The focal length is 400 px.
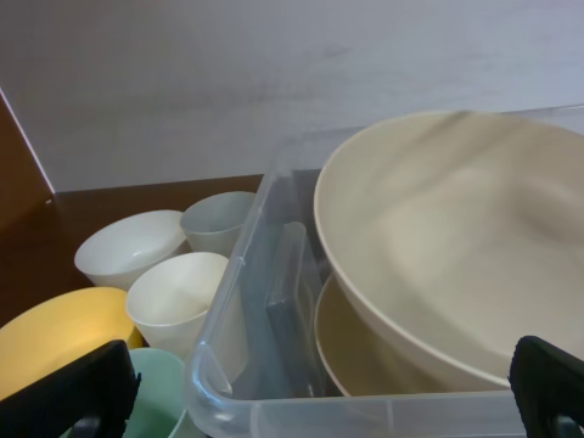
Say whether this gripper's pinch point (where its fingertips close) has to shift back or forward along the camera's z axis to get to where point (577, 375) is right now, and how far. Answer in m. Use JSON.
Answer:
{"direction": "back", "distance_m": 0.027}

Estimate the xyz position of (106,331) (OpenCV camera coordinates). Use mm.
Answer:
(-165, 101, 368)

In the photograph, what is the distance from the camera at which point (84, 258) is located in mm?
419

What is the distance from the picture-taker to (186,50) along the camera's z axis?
1.933 ft

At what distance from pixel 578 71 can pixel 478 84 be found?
0.432ft

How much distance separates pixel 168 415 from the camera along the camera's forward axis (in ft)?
0.79

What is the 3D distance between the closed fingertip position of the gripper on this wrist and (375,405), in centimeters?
4.8

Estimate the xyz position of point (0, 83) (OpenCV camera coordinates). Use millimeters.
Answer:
(-465, -218, 673)

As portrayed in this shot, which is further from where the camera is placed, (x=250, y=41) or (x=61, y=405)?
(x=250, y=41)

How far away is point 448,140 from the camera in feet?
0.94

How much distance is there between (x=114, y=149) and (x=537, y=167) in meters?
0.64

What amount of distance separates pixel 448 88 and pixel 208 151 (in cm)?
38.4

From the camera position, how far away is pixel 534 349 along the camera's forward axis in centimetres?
8.2

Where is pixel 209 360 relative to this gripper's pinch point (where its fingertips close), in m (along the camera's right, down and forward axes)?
(-0.040, 0.022, 0.063)

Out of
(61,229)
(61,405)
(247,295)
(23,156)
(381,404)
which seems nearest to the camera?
(61,405)

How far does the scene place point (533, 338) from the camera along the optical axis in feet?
0.28

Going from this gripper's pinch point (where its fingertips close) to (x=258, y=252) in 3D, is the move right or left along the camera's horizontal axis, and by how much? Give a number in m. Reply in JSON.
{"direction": "left", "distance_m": 0.026}

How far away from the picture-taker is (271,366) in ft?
0.72

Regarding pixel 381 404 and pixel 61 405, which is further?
pixel 381 404

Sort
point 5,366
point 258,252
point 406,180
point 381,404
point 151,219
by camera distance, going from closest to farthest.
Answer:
point 381,404 → point 258,252 → point 406,180 → point 5,366 → point 151,219

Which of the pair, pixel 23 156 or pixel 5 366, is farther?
pixel 23 156

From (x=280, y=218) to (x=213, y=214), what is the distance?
0.13 metres

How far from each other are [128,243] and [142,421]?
0.858 ft

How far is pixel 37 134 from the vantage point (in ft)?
2.32

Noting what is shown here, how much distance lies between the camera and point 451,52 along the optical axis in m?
0.52

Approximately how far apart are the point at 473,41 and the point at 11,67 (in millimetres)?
698

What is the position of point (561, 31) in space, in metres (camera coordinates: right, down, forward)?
(0.352, -0.246, 0.482)
